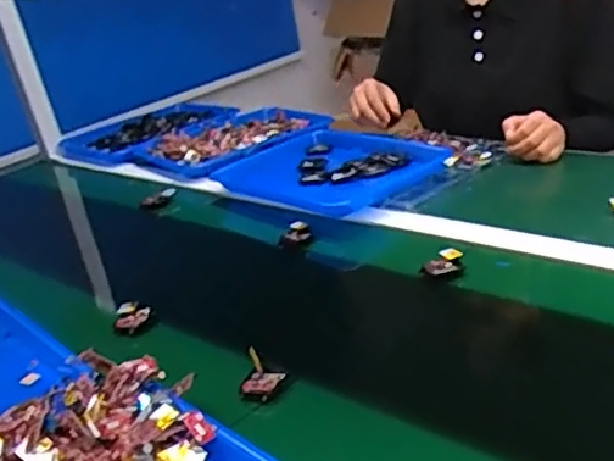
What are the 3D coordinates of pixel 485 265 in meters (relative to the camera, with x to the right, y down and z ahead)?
(0.197, 0.038, 0.788)

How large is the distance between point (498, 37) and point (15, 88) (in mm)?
924

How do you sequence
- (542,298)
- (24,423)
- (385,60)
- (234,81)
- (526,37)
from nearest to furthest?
1. (24,423)
2. (542,298)
3. (526,37)
4. (385,60)
5. (234,81)

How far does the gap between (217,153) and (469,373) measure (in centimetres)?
57.6

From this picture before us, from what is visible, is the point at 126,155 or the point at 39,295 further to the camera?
the point at 126,155

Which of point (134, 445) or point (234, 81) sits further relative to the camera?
point (234, 81)

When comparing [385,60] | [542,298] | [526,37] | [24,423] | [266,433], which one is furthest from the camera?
[385,60]

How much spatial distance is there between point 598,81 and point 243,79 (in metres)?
1.462

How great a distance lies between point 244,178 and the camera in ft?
3.765

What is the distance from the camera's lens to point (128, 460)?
560 millimetres

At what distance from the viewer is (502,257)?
0.794m

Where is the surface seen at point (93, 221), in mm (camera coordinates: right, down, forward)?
(-432, -18, 1539)

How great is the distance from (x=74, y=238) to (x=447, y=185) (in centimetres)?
86.2

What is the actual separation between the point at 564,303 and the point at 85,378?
19.12 inches

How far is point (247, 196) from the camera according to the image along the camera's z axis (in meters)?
1.120

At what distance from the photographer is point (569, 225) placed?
0.911 metres

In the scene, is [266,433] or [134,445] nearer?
[134,445]

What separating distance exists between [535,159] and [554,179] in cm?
4.0

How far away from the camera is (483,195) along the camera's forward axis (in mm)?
983

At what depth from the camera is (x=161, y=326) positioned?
814 mm

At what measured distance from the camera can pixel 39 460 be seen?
0.561m

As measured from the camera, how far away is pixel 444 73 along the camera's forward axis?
3.965ft

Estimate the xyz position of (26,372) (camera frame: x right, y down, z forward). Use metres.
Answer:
(-0.274, 0.140, 0.749)
